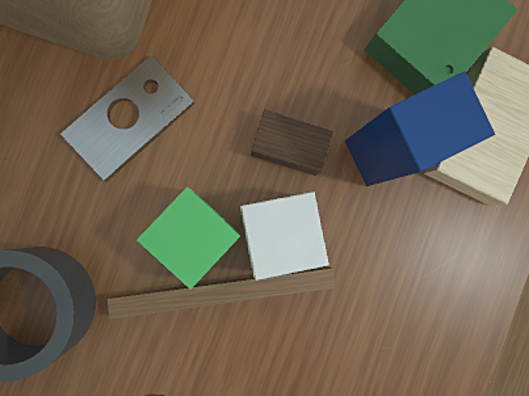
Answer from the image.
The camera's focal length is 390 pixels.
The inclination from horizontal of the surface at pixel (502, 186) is 0°.
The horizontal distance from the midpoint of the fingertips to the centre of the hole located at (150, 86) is 0.210 meters.
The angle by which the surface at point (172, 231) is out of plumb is 90°.
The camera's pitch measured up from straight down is 5°.
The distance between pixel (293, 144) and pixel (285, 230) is 0.083 meters.
